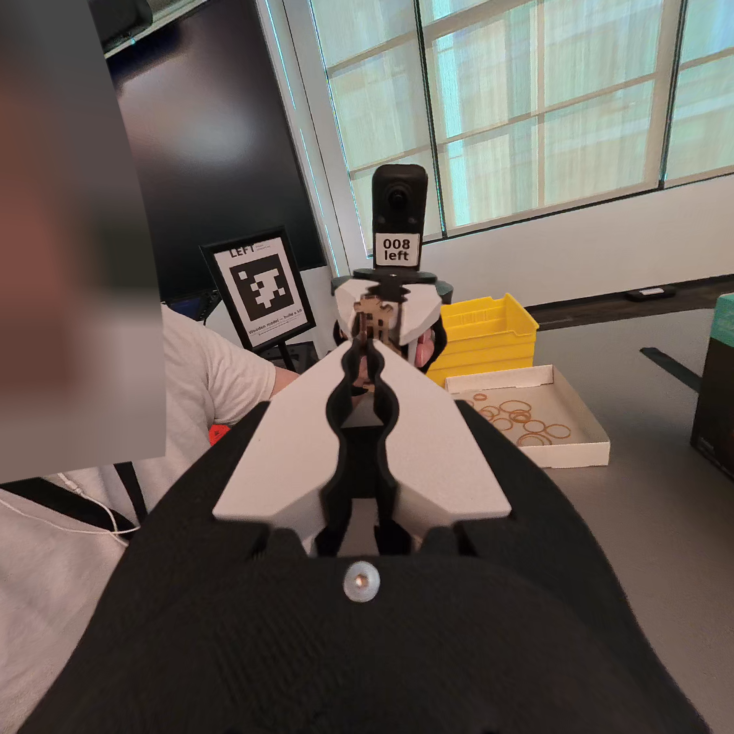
pixel column 482, row 463 distance from viewpoint:
7 centimeters
point-to-point distance pixel column 464, row 100–pixel column 405, row 610:
307 centimeters
measured depth of pixel column 405, row 610:
5 centimeters
viewer distance to pixel column 140, row 83:
125 centimeters
real distance pixel column 197, row 14 to pixel column 442, row 173:
186 centimeters
